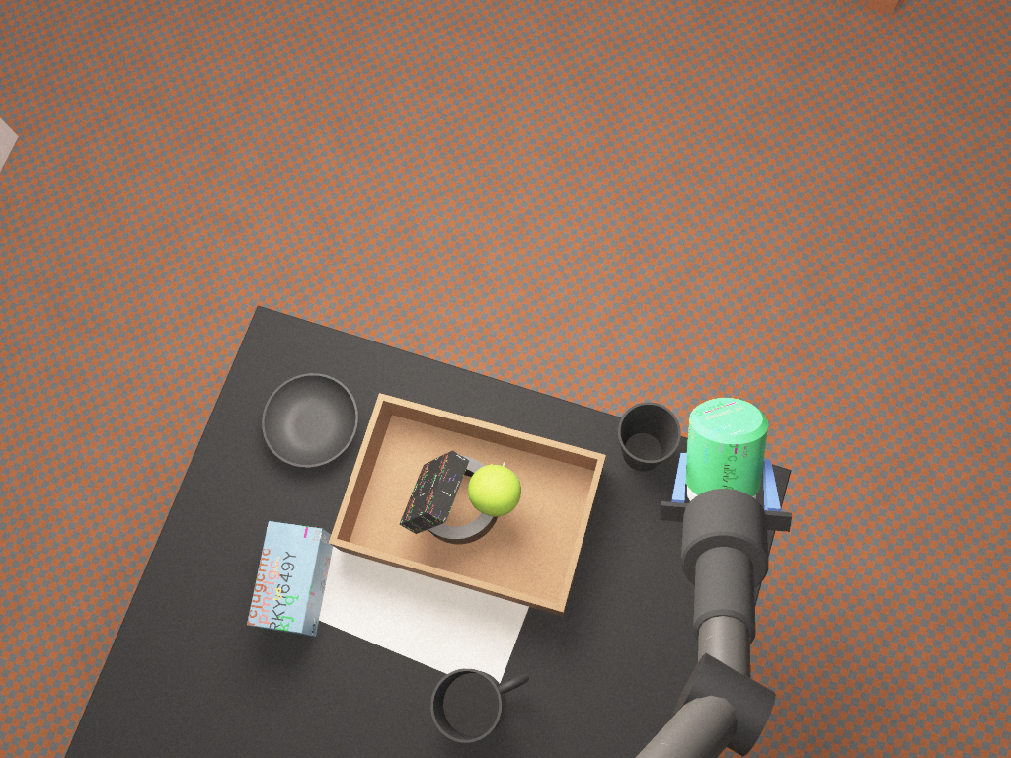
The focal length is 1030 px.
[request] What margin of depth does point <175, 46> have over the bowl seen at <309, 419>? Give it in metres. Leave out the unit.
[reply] 0.91
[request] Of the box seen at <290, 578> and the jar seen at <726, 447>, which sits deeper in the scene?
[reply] box
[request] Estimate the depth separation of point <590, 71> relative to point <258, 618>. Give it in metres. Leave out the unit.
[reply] 0.98
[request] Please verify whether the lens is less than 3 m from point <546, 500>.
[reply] Yes.
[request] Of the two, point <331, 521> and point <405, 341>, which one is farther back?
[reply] point <405, 341>
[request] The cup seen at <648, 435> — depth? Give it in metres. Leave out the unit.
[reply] 1.37
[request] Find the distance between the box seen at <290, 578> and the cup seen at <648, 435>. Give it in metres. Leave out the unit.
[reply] 0.49
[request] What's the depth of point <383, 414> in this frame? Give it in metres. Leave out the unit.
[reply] 1.35
